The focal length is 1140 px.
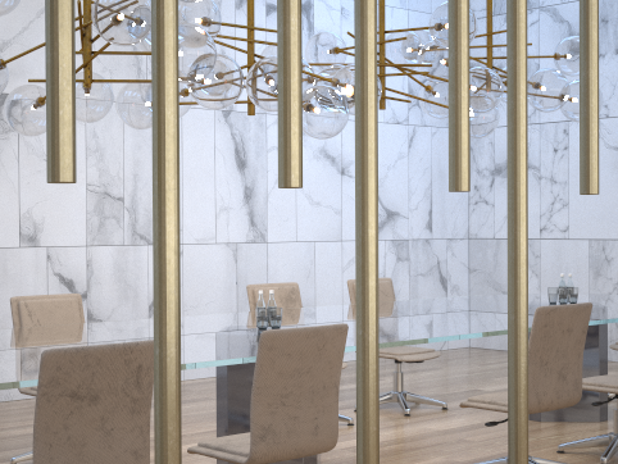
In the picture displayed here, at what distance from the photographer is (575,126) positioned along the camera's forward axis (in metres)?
11.9

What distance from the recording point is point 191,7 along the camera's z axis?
18.8 ft

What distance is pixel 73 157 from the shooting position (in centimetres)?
90

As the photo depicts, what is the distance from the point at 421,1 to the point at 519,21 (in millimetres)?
11497

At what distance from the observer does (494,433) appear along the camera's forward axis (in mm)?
7697

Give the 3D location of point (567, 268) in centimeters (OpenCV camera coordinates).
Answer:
(274, 39, 1204)

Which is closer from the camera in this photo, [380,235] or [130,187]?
[130,187]

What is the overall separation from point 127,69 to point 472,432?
449 cm

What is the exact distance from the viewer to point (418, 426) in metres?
8.00

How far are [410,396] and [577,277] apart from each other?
3864mm

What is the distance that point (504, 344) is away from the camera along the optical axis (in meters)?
12.7

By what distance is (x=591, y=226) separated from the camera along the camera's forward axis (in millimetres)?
11804

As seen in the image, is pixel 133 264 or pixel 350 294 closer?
pixel 350 294

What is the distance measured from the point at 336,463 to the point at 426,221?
6.08m

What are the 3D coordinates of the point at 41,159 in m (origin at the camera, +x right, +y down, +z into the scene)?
(-2.22, -0.60, 9.44)

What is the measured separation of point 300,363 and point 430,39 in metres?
3.97

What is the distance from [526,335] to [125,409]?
319cm

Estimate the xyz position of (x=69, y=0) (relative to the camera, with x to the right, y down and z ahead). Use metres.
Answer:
(-0.19, -0.18, 0.90)

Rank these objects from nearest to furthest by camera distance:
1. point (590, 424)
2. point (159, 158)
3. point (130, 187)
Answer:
point (159, 158), point (590, 424), point (130, 187)

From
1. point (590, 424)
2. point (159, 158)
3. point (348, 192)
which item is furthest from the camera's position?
point (348, 192)

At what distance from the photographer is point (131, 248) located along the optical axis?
10019 mm

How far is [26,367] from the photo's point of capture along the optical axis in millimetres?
4786

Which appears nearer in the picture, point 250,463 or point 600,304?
point 250,463
